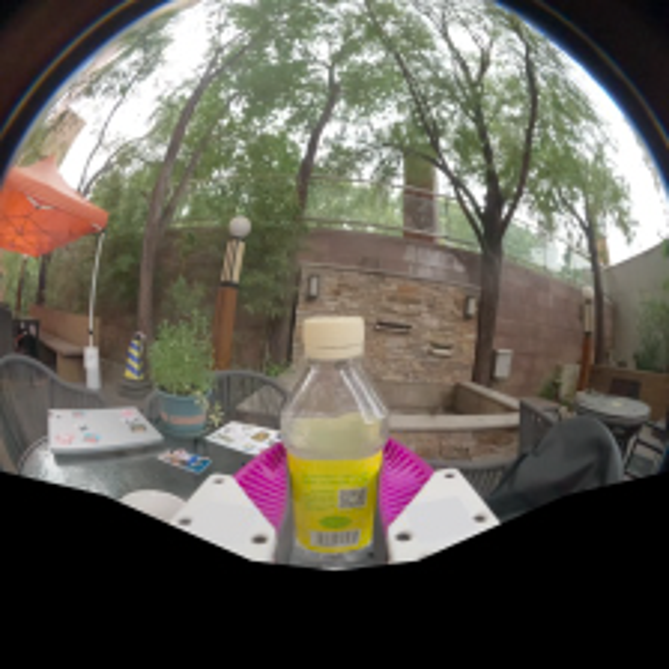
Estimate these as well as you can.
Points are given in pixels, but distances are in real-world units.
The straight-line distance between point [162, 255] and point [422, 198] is 3.70 metres.
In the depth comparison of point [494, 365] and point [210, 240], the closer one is point [210, 240].
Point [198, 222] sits 2.77 metres from the camera.
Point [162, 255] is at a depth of 2.76 metres.
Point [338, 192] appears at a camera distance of 3.24 metres.
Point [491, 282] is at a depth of 3.15 metres.
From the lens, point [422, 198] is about 3.29 metres away.
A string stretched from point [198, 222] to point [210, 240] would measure 0.35 metres.
